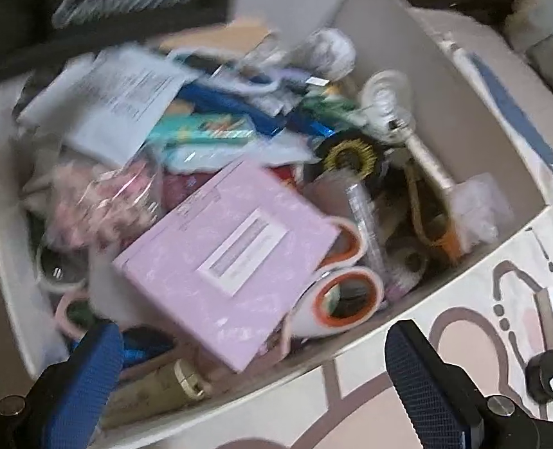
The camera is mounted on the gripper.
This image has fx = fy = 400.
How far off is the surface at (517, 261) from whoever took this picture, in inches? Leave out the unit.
13.8

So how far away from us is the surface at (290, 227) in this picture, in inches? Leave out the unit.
7.4

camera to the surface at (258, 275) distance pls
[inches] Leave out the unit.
6.6

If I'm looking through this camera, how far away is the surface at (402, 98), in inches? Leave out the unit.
12.1

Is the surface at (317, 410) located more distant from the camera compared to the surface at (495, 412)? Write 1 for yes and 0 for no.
1

